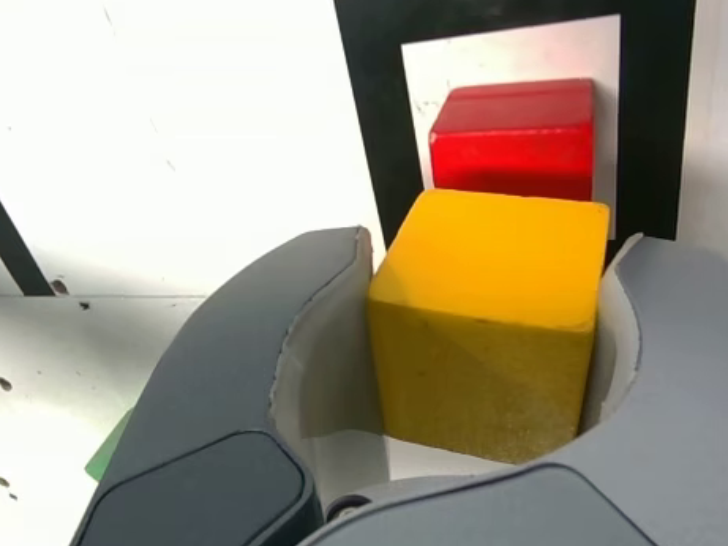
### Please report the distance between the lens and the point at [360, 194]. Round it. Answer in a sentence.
The point at [360, 194] sits 0.22 m from the camera.

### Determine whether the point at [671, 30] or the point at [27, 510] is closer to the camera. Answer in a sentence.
Between the point at [671, 30] and the point at [27, 510], the one more in the foreground is the point at [671, 30].

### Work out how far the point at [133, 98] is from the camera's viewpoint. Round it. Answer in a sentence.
From where the picture was taken, the point at [133, 98] is about 0.22 m away.

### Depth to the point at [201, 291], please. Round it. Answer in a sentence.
The point at [201, 291] is at a depth of 0.27 m.

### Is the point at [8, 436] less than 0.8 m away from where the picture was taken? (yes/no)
Yes.

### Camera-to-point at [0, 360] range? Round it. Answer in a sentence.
The distance from the camera to the point at [0, 360] is 0.34 m.

